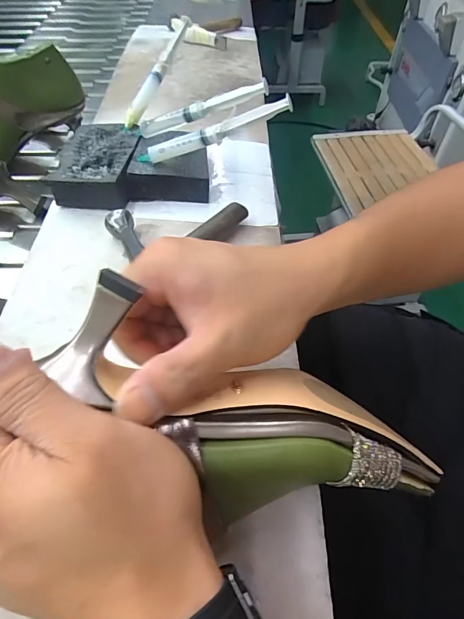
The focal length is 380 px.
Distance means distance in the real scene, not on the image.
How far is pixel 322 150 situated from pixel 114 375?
3.299 feet

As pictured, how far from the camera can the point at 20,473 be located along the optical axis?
0.126m

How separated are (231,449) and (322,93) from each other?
2.506 meters

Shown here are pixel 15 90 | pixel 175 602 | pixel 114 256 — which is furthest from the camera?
pixel 15 90

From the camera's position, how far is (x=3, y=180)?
0.458 metres

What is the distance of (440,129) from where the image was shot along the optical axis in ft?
4.281

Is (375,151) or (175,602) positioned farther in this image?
(375,151)

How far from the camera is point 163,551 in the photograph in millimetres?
132

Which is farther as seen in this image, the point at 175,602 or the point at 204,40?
the point at 204,40

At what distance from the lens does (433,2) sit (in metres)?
1.339

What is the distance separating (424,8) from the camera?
1366 mm

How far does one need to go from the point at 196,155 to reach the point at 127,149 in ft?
0.278

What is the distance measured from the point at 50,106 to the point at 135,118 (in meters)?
0.157

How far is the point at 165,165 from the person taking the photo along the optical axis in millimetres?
405

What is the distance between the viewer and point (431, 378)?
1.286ft

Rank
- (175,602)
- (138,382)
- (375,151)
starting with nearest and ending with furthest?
(175,602) < (138,382) < (375,151)

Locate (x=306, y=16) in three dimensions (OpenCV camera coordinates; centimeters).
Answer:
(38.8, -152.8, 196.4)

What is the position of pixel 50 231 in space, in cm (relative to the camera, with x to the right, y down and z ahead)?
(-18.9, -8.2, 39.2)

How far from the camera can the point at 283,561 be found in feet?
0.727

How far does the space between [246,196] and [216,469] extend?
328 mm

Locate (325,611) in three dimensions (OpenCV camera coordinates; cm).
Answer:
(5.1, 16.4, 20.5)

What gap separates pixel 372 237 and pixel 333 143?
36.48 inches

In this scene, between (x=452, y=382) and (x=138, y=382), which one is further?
(x=452, y=382)
